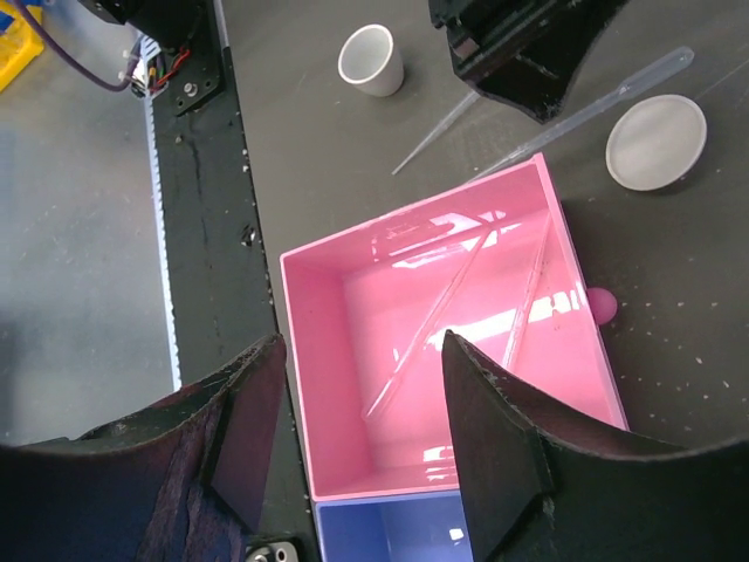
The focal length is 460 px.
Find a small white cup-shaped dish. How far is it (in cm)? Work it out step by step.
Location: (370, 63)
Edges: (370, 25), (370, 94)
Size in pixels = 94 − 25 = 69 px
Actual size ≈ 4.8 cm
Distance from the camera = focal length × actual size ÷ size in pixels = 460 × 4.8 ÷ 69 = 32.0 cm
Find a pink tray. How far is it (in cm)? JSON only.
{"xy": [474, 260], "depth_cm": 30.4}
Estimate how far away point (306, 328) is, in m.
0.292
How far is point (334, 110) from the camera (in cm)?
38.7
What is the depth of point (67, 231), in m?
0.551
